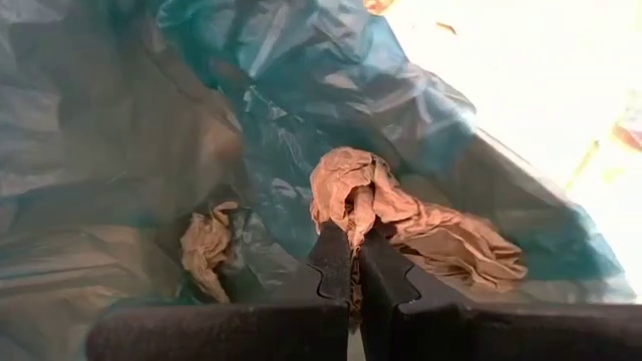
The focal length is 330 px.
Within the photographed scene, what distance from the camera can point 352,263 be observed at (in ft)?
0.28

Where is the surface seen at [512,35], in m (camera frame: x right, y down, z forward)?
(0.203, -0.160, 0.346)

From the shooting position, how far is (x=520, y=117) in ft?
1.10

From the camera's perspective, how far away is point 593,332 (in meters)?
0.04

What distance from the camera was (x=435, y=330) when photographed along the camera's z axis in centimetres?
4.5

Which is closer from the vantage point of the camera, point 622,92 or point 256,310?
point 256,310

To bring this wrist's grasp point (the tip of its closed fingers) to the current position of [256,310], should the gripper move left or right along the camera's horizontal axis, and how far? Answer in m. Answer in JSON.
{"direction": "left", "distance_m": 0.017}

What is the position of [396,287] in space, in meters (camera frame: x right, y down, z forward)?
(0.014, 0.020, 0.064)

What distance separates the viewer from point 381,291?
67mm

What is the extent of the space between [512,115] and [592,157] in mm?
98

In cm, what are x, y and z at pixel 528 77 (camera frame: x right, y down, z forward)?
(21.8, -11.3, 34.3)

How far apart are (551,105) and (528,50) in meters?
0.06

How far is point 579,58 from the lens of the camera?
351 millimetres

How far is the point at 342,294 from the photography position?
62 mm

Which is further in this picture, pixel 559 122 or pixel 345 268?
pixel 559 122

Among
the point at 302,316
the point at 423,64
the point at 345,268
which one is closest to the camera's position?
the point at 302,316

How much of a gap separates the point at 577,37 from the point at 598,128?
104 millimetres

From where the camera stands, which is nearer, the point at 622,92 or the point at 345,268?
the point at 345,268

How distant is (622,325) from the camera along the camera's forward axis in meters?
0.04

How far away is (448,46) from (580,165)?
0.19m

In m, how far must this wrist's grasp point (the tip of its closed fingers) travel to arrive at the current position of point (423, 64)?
0.28

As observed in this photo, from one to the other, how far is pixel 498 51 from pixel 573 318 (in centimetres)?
37.9

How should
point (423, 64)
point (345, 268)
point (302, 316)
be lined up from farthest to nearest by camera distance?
point (423, 64), point (345, 268), point (302, 316)

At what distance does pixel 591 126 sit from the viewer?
0.34 meters

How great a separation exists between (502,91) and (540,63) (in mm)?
57

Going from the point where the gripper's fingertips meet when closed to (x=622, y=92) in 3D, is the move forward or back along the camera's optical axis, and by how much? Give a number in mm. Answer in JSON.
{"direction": "forward", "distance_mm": 241}

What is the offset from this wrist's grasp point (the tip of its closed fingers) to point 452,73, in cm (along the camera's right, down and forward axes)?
(12.4, -13.3, 22.5)
